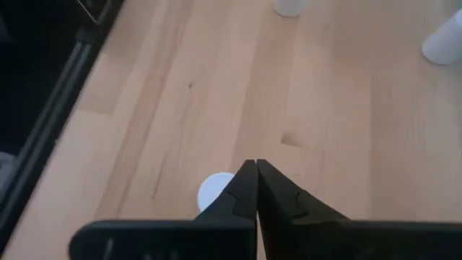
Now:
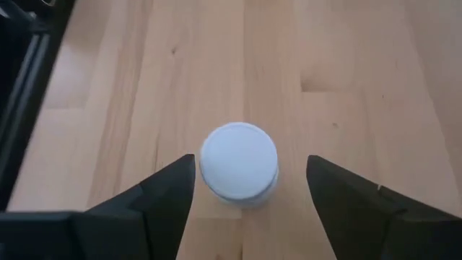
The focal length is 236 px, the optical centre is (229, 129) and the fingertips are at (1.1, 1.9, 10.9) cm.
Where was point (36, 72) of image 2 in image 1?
[75, 76]
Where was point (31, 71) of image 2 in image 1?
[71, 75]
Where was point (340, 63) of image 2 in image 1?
[314, 126]
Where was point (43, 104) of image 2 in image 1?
[77, 104]
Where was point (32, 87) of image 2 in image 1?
[70, 89]
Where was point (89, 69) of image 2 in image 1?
[119, 84]
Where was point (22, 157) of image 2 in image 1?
[53, 147]
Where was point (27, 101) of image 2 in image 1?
[64, 100]
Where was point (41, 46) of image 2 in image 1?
[83, 54]
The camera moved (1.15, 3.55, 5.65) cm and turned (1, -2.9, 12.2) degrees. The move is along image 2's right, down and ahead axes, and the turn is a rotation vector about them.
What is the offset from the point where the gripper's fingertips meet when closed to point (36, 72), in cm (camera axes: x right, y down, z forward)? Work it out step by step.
In image 1: (75, 76)
Lens distortion: small
Without the rotation = (75, 76) rotated by (-1, 2.9, -12.2) degrees = (85, 113)
Parallax in x = 85 - 36 = 49 px
Pixels from centre = 85 - 229 = -144 px
Depth = (focal length * move right - pixels from centre * move ahead) / parallax = (236 * 1.15 - (-144) * 5.65) / 49 = (271.4 - (-813.6)) / 49 = 1085 / 49 = 22.1 cm
Right of the camera: about -18.4 cm
Down from the camera: about -5.4 cm
Offset = (right, down, depth) - fingertips = (-18.4, -5.4, 22.1) - (1.1, 1.9, 10.9) = (-19.5, -7.3, 11.2) cm
Between the fingers? no
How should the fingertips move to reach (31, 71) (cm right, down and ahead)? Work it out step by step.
In image 1: (71, 75)
Lens distortion: small
Without the rotation = (71, 75) rotated by (-1, 2.9, -12.2) degrees = (81, 113)
Parallax in x = 81 - 31 = 50 px
Pixels from centre = 81 - 229 = -148 px
Depth = (focal length * move right - pixels from centre * move ahead) / parallax = (236 * 1.15 - (-148) * 5.65) / 50 = (271.4 - (-836.2)) / 50 = 1107.6 / 50 = 22.2 cm
Right of the camera: about -18.9 cm
Down from the camera: about -5.5 cm
Offset = (right, down, depth) - fingertips = (-18.9, -5.5, 22.2) - (1.1, 1.9, 10.9) = (-20.0, -7.4, 11.3) cm
Between the fingers? no
